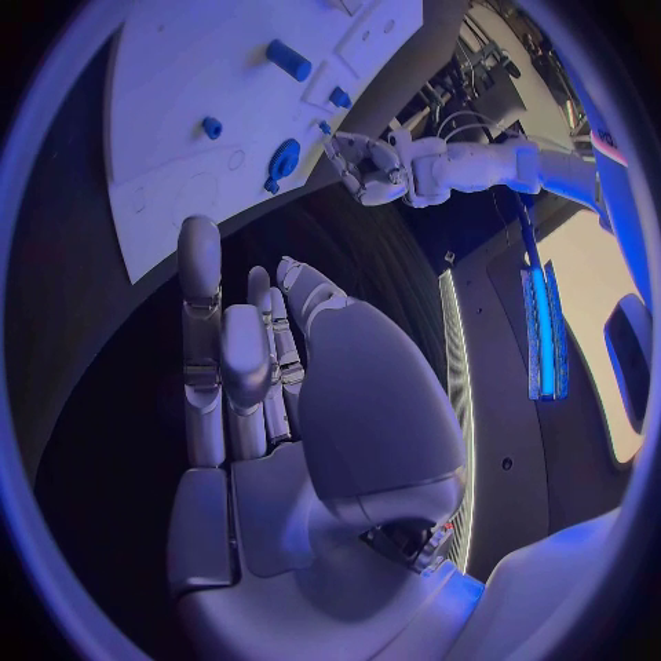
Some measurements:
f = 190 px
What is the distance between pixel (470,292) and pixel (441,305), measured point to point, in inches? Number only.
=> 18.4
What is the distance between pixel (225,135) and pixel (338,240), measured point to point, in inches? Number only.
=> 35.1
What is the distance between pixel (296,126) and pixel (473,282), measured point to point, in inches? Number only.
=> 113.9
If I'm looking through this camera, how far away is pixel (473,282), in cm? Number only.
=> 212.2
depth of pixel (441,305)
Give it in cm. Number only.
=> 245.3
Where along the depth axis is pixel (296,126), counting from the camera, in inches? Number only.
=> 8.1
